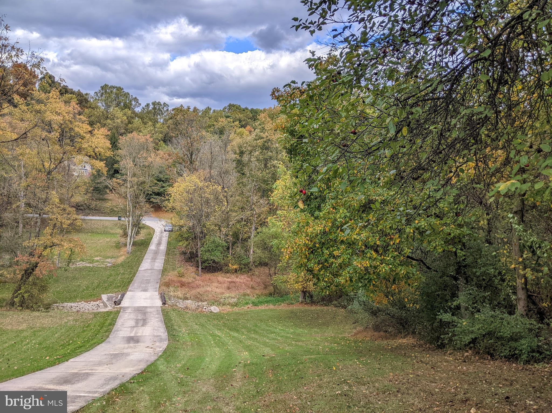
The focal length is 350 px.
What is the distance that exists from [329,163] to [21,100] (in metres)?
13.6

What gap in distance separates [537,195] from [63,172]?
2735 cm

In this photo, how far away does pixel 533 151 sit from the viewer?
12.4 feet

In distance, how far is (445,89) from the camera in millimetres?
4793

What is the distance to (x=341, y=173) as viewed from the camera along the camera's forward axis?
3.89 meters

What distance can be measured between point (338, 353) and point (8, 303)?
17770mm

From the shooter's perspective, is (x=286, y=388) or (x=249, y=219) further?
(x=249, y=219)

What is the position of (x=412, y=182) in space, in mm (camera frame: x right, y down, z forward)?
(2116, -376, 5488)

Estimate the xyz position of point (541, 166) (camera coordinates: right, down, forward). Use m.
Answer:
(2.02, -0.30, 2.70)

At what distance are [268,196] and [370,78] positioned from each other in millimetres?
30141

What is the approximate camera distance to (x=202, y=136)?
39.0 meters

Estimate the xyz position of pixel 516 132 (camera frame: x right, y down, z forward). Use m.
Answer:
(3.07, -0.95, 4.52)

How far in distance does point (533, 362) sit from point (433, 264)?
3.20 meters

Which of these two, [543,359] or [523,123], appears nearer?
[523,123]

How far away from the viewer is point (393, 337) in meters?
12.6

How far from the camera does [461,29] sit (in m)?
3.76

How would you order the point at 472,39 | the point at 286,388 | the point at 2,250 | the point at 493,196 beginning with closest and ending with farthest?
1. the point at 472,39
2. the point at 493,196
3. the point at 286,388
4. the point at 2,250

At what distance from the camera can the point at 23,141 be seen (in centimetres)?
2162

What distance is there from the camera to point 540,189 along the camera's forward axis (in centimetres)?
502

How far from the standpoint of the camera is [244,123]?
7100 centimetres

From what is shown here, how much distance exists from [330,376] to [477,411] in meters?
3.26

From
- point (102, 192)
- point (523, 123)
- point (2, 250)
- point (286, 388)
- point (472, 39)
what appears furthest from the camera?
point (102, 192)

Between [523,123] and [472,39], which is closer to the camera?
[472,39]
